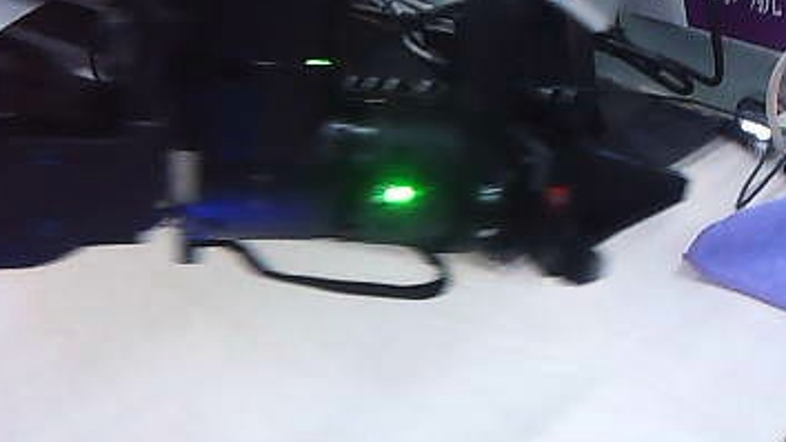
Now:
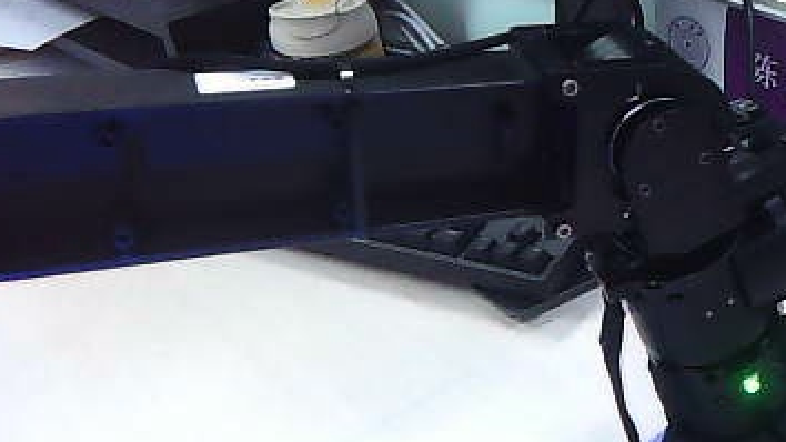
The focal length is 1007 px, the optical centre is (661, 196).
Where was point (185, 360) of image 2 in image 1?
[170, 333]
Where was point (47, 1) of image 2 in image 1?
out of view
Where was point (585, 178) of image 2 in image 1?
moved
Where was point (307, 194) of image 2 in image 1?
moved
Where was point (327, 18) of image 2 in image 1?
out of view
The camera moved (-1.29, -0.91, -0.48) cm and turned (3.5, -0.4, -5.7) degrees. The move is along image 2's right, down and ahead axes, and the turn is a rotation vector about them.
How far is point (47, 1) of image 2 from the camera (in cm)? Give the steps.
Same point in image 1: out of view, so can't triangulate
Depth ~ 98.3 cm
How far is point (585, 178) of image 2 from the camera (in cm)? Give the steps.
Same point in image 1: it moved, so can't triangulate
Depth ~ 33.4 cm
